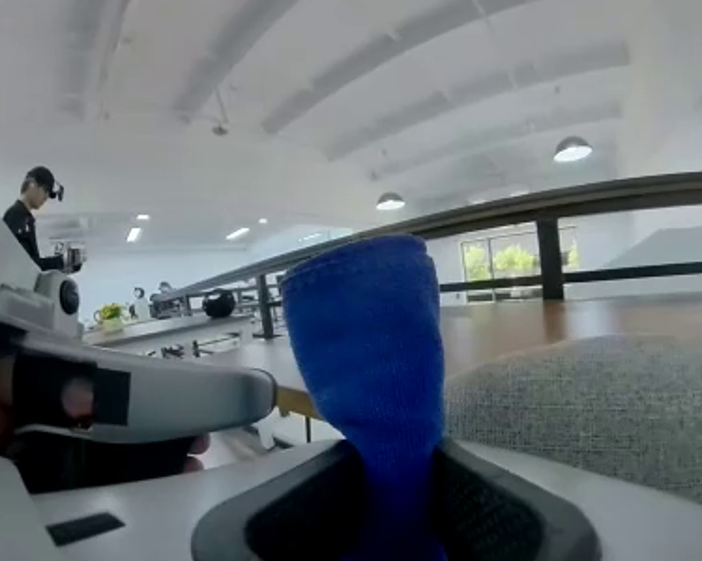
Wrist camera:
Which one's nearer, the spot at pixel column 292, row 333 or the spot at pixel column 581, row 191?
the spot at pixel column 292, row 333
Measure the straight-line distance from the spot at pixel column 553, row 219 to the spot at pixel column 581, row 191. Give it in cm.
10.3cm
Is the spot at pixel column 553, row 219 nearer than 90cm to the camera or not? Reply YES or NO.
YES
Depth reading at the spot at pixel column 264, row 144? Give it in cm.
465.6cm
